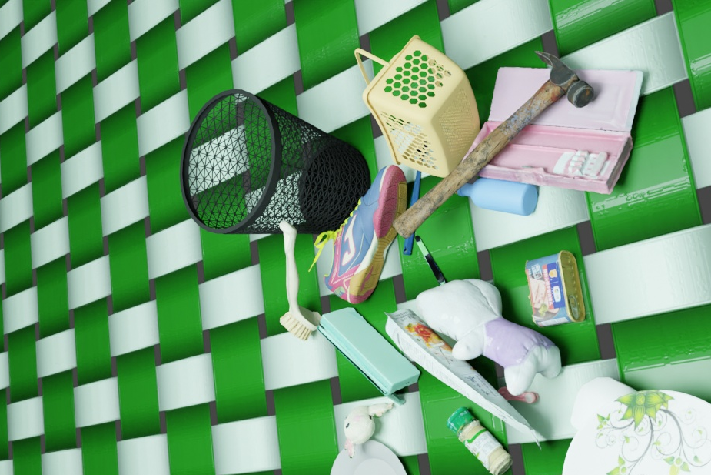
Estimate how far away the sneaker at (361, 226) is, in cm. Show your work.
Opposite edges: (393, 164), (341, 298)
Physical span across the view ≈ 23.2 cm
Apparent span = √((393 − 341)² + (298 − 164)²) = 144 px
Focal length ≈ 710 px
Distance = focal length × physical span / apparent span = 710 × 23.2 / 144 = 114.4 cm
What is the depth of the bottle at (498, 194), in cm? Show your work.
Opposite edges: (457, 191), (537, 205)
Physical span across the view ≈ 12.0 cm
Apparent span = √((537 − 457)² + (205 − 191)²) = 81 px
Distance = focal length × physical span / apparent span = 710 × 12.0 / 81 = 105.2 cm
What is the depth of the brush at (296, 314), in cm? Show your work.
Opposite edges: (296, 230), (296, 337)
Physical span across the view ≈ 17.5 cm
Apparent span = 337 − 230 = 107 px
Distance = focal length × physical span / apparent span = 710 × 17.5 / 107 = 116.1 cm
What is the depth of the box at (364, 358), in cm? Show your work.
Opposite edges: (320, 318), (405, 401)
Physical span across the view ≈ 19.4 cm
Apparent span = √((405 − 320)² + (401 − 318)²) = 119 px
Distance = focal length × physical span / apparent span = 710 × 19.4 / 119 = 115.7 cm
